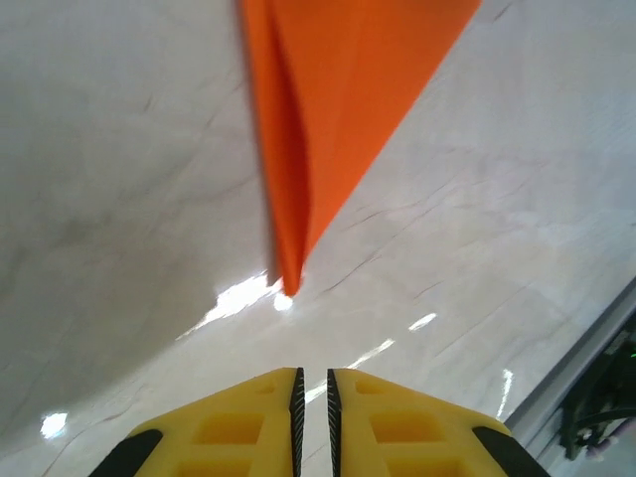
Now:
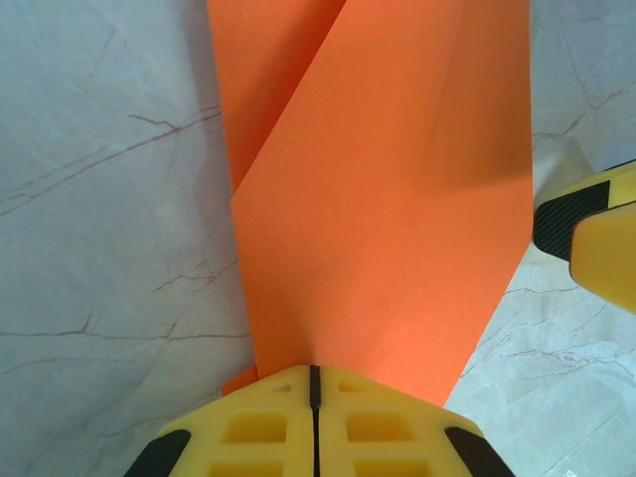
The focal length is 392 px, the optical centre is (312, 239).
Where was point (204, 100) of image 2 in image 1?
out of view
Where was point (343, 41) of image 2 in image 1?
out of view
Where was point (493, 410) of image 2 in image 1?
[444, 253]
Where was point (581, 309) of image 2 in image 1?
[510, 178]
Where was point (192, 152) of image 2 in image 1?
out of view
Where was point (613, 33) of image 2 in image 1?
out of view
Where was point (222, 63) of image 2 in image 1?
out of view
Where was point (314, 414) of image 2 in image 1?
on the gripper
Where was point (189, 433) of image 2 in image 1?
on the gripper
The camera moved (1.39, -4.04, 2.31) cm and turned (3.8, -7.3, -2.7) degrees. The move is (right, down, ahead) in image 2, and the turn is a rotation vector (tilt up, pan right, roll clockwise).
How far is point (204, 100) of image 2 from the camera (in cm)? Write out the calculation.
In image 1: out of view, so can't triangulate
Depth ~ 7.1 cm
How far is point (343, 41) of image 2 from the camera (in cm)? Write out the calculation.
In image 1: out of view, so can't triangulate
Depth ~ 7.9 cm
